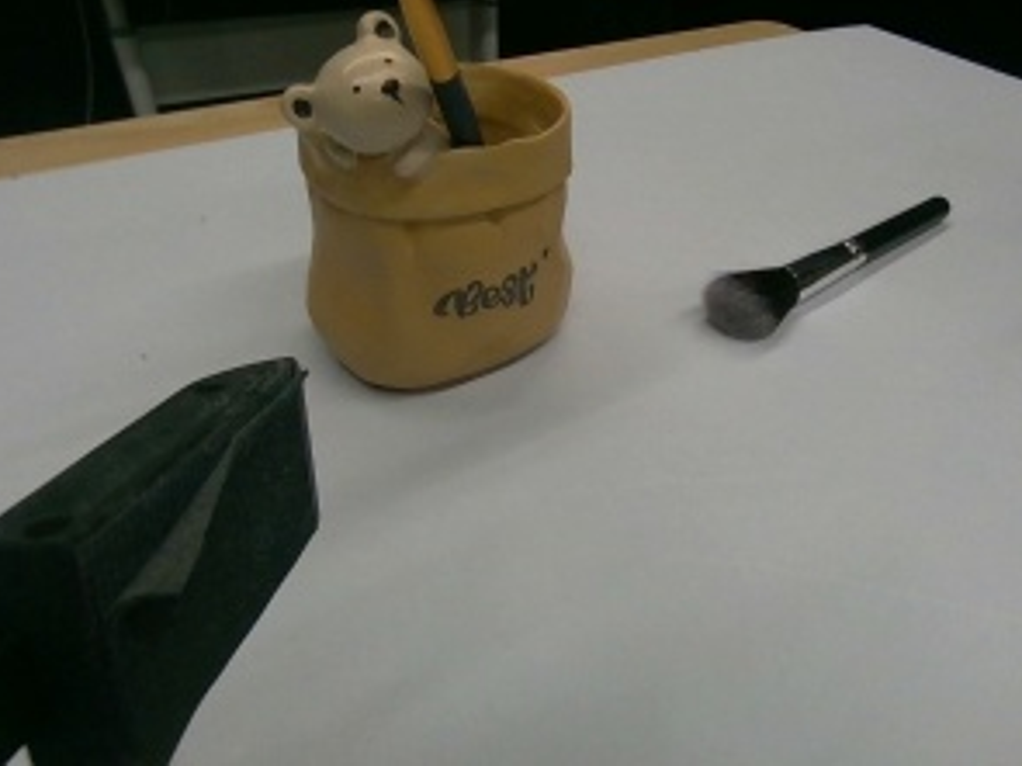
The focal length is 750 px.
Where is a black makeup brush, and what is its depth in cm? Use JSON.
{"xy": [753, 296], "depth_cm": 26.0}
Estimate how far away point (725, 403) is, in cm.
24.1
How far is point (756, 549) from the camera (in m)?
0.197
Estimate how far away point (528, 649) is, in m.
0.170
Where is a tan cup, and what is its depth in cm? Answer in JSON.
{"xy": [441, 261], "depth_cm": 20.8}
